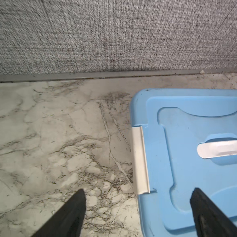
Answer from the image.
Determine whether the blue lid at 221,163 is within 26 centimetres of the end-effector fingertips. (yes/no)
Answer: Yes
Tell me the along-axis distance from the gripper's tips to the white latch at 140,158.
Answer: Around 9.8 centimetres
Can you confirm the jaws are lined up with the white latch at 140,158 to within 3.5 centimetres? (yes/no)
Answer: No
